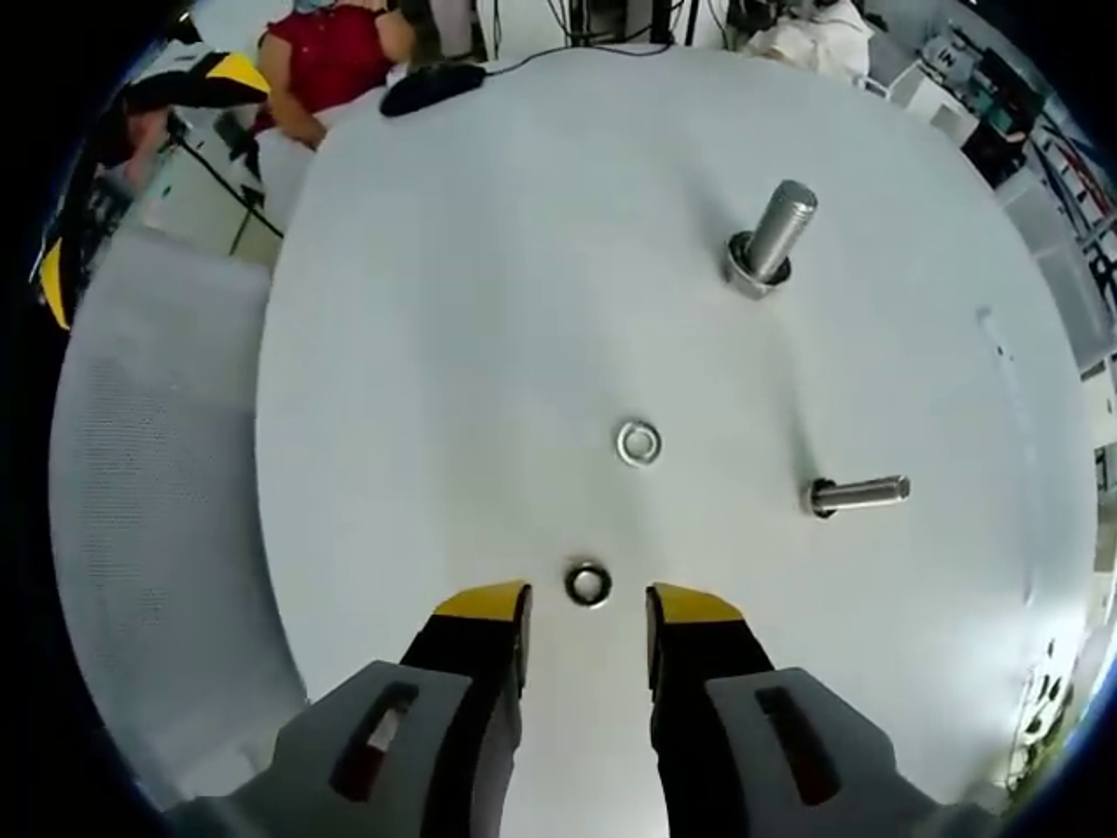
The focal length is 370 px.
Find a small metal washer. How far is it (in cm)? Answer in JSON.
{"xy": [637, 437], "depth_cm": 15.8}
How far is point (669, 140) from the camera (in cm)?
20.5
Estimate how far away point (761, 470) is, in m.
0.152
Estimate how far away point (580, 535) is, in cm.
15.0
